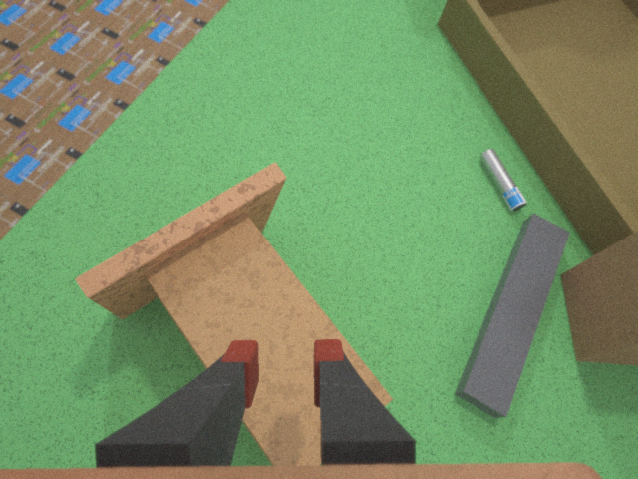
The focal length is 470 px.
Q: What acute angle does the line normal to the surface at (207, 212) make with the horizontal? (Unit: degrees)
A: 79
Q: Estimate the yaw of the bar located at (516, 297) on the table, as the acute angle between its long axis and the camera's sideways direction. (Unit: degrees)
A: 61
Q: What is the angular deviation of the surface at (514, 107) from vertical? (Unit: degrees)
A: 0
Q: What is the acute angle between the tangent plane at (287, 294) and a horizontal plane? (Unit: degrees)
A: 0
